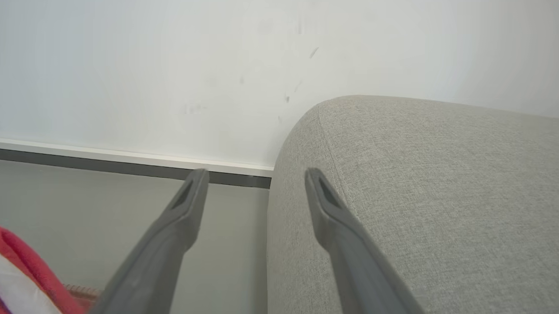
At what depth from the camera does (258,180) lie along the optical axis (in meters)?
0.597

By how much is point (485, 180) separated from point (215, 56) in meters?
0.417

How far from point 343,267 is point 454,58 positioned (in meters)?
0.520

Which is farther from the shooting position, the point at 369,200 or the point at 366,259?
the point at 369,200

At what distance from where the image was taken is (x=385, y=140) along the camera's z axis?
9.42 inches

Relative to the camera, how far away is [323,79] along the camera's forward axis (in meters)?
0.466

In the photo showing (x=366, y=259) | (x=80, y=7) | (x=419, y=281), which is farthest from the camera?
(x=80, y=7)

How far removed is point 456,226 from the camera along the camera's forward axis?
15.9 cm

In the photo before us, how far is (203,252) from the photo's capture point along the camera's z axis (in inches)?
18.30

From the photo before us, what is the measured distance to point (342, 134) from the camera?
0.263 m

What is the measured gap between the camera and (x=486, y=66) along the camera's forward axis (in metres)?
0.456

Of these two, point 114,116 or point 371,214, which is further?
point 114,116

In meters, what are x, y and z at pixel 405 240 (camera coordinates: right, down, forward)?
(0.081, 0.053, 0.158)

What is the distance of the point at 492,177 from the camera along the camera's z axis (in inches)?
7.69

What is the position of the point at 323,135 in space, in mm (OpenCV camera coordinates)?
(49, -24, 276)

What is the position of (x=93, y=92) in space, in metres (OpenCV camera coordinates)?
(-0.372, -0.131, 0.468)

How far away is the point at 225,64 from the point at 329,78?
19.1 cm

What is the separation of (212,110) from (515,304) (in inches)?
19.16

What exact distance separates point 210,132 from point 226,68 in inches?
5.53

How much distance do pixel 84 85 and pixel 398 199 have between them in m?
0.573

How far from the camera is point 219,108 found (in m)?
0.494

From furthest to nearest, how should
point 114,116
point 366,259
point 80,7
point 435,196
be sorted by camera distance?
point 114,116 > point 80,7 > point 435,196 > point 366,259

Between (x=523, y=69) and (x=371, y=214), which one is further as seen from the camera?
(x=523, y=69)
